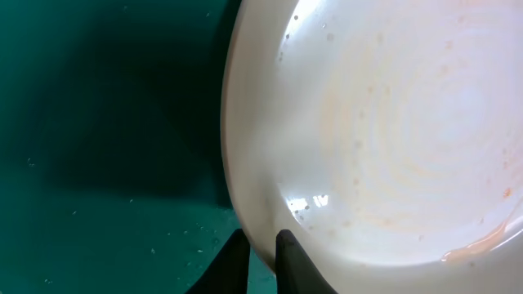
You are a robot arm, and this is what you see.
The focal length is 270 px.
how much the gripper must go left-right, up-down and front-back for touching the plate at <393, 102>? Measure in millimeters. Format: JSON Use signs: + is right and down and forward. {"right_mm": 49, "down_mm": -44, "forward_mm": 25}
